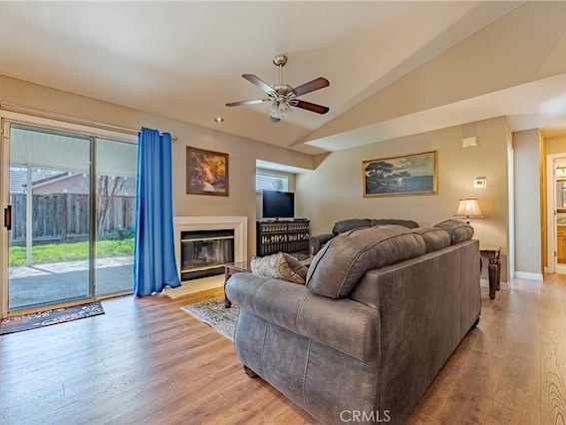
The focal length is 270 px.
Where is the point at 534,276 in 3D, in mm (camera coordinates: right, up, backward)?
(4163, -1063, -4464)

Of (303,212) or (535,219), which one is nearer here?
(535,219)

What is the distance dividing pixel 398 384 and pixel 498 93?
11.7 feet

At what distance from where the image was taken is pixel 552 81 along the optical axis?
9.49ft

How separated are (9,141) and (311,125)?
4.12 m

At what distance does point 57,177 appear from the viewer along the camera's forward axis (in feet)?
11.3

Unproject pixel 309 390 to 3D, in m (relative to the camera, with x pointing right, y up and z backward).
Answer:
(0.13, -0.89, -1.37)

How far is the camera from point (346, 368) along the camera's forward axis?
122 cm

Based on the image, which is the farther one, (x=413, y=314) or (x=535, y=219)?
(x=535, y=219)

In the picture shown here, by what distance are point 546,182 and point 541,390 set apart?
4.94 metres

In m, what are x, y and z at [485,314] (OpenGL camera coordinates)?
(2.23, -1.12, -2.98)

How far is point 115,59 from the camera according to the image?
2.97 metres

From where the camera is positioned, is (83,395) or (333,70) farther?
(333,70)

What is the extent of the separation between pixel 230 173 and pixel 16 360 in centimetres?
350

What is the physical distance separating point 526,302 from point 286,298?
3590 mm

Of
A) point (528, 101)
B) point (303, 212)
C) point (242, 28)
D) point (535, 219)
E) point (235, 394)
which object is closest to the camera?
point (235, 394)

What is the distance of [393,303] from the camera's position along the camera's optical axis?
49.8 inches

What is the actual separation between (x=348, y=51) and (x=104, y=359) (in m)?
3.99

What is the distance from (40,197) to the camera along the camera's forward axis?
3.32 metres

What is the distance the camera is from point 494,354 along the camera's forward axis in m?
2.11

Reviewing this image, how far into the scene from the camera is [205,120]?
4383mm

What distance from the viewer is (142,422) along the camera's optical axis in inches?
57.8

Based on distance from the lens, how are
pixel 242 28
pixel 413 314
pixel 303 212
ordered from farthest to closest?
pixel 303 212
pixel 242 28
pixel 413 314
